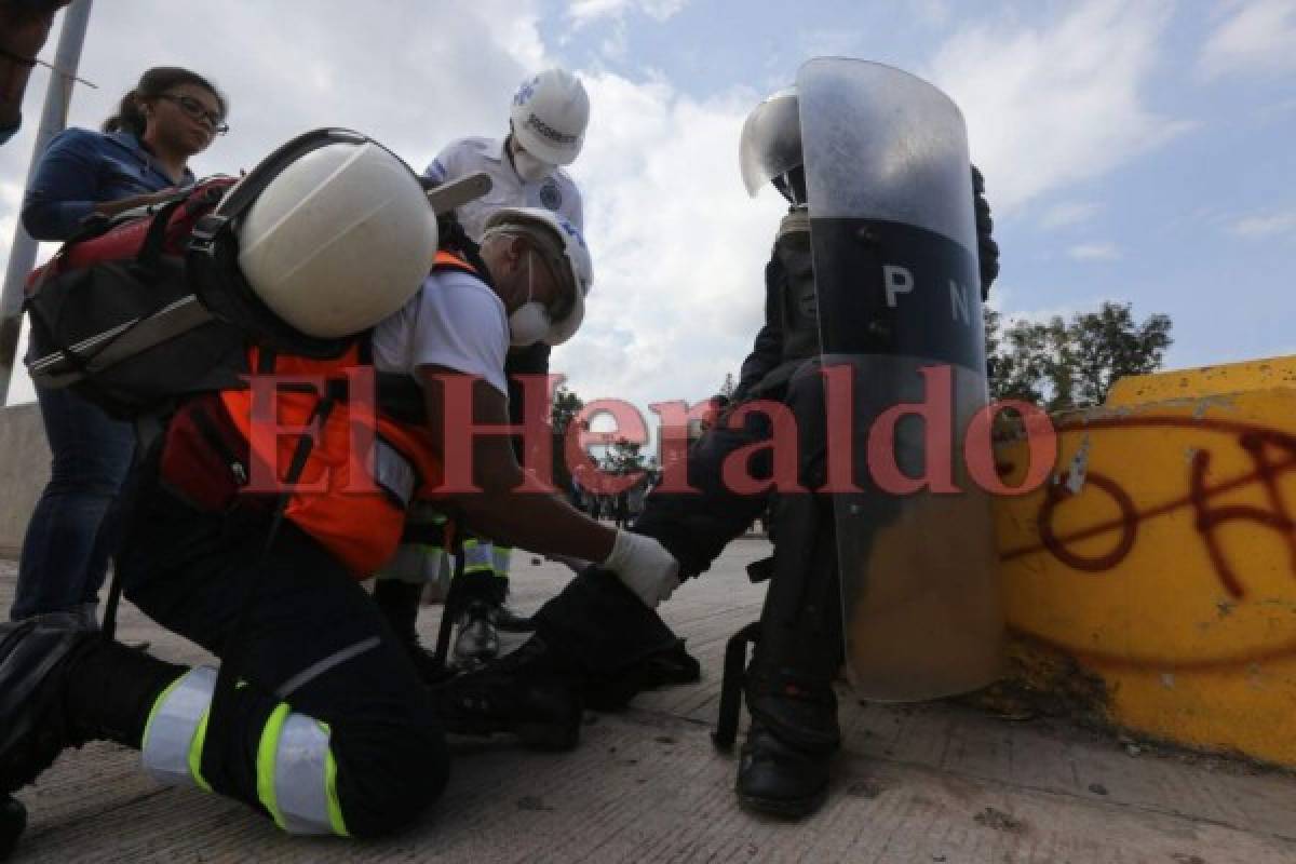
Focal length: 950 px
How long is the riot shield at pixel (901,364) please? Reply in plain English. around 0.93 metres
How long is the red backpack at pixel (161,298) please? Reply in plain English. around 0.55 metres
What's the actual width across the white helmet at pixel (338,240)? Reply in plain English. Maybe 0.22 metres.
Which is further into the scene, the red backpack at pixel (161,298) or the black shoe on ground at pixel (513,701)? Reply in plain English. The black shoe on ground, I'd say.
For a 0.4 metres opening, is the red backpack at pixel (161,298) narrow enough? Yes
